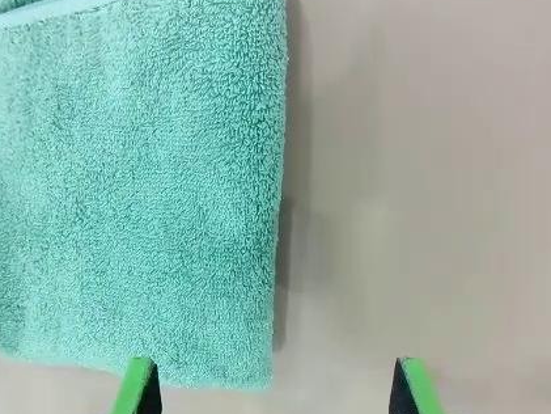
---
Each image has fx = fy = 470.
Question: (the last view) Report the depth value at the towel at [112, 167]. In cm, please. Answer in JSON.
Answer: {"answer_cm": 18.3}

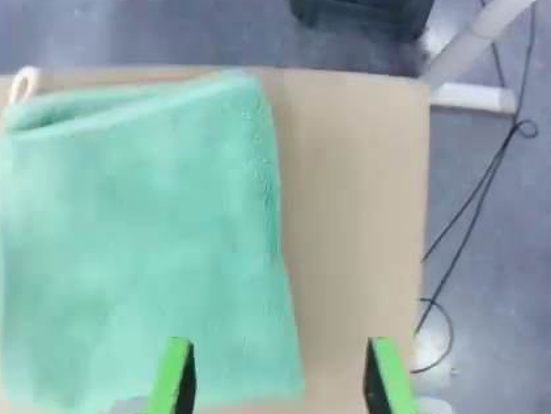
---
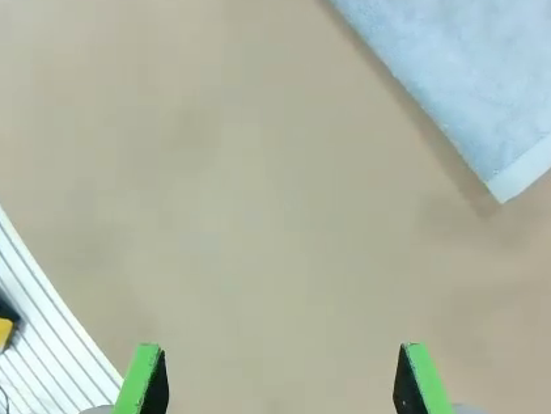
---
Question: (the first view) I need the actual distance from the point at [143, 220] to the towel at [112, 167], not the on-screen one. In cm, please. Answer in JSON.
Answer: {"answer_cm": 2.5}

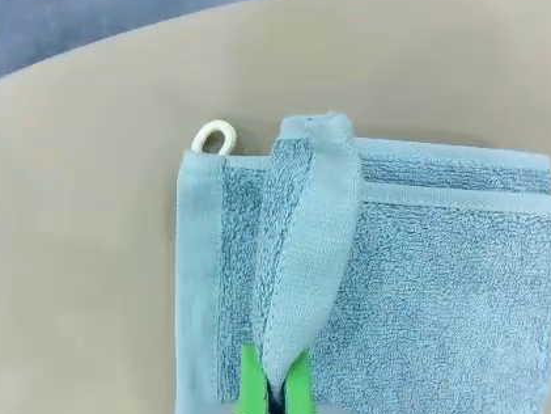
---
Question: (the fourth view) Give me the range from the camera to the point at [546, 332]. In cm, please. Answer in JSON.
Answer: {"answer_cm": 16.9}

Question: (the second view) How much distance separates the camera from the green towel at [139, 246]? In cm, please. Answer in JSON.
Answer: {"answer_cm": 23.1}

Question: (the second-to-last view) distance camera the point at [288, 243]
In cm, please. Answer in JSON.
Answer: {"answer_cm": 34.5}

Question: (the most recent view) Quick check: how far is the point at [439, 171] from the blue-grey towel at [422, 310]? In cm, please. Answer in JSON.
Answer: {"answer_cm": 5.4}

